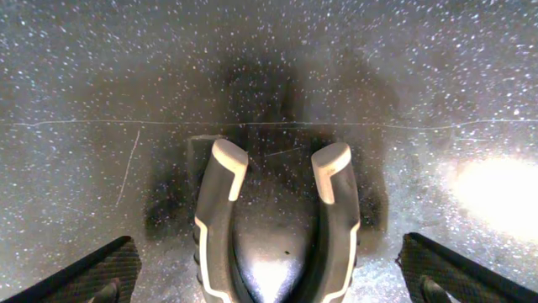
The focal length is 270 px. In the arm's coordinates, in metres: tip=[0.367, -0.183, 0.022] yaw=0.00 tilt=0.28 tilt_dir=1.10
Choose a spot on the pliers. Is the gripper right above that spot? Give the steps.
Pliers: pixel (340, 220)
Where the gripper would land: (262, 238)
Gap right in the picture ≈ 0.025 m
Gap up in the picture ≈ 0.015 m
Picture right, in the arm's axes = (cos(yaw), sin(yaw)) = (cos(0.00), sin(0.00)) = (1.000, 0.000)
Picture up, in the arm's axes = (-sin(yaw), cos(yaw)) = (0.000, 1.000)
Move = gap right × picture right + gap up × picture up = 0.025 × (1.000, 0.000) + 0.015 × (0.000, 1.000) = (0.025, 0.015) m
Target = tip + move = (0.367, -0.183) + (0.025, 0.015) = (0.392, -0.168) m
Distance to move = √(0.025² + 0.015²) = 0.029 m
Lined up (within 0.02 m)? 0.029 ≥ 0.02, so no
